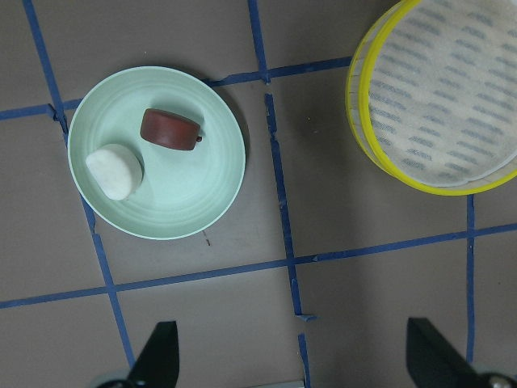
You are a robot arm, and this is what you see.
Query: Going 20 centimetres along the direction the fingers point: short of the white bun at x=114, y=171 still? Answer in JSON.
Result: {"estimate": true}
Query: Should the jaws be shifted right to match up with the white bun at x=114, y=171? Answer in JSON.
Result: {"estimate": false}
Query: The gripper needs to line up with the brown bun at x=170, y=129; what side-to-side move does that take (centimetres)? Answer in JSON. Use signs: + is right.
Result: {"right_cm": -11.1}
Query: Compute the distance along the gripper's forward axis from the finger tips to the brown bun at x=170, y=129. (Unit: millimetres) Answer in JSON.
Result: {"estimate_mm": 252}
